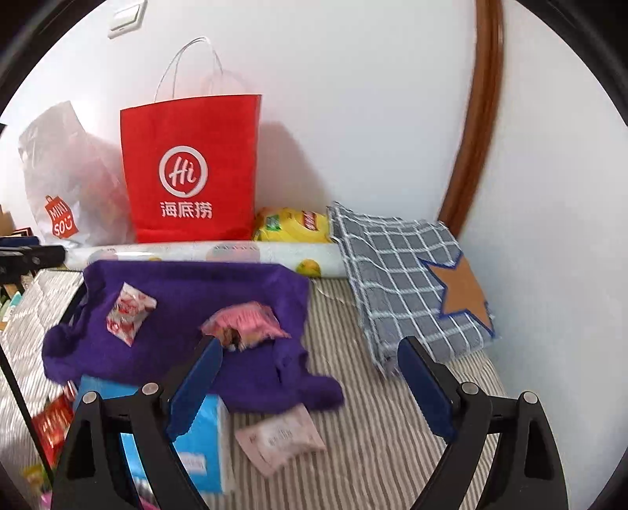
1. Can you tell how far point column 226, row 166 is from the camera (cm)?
31.5 cm
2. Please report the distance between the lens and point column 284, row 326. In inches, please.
10.7 in
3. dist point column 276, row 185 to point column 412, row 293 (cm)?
33.4 cm
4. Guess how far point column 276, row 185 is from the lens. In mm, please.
472 mm
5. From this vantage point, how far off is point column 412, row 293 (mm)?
352 mm
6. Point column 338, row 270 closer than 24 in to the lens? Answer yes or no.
yes
